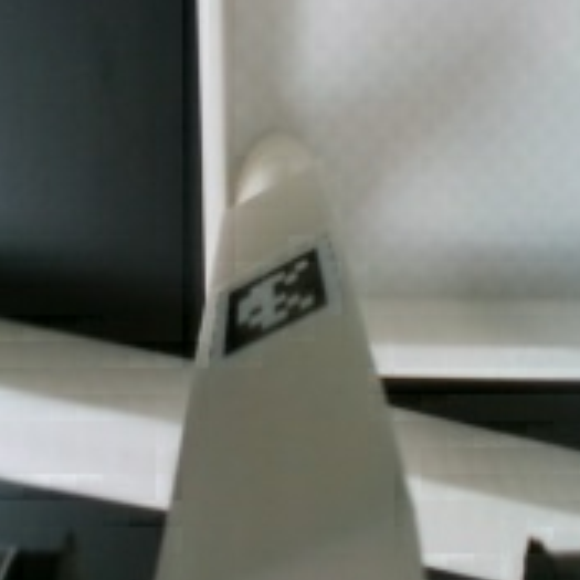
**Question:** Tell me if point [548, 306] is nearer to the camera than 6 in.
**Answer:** nope

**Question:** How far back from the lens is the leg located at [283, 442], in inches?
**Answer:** 2.8 in

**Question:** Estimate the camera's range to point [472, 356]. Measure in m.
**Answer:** 0.183 m

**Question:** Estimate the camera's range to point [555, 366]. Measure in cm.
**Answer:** 19.7 cm

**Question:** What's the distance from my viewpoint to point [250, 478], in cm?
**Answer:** 7.0 cm

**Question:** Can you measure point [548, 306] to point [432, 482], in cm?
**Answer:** 6.3 cm

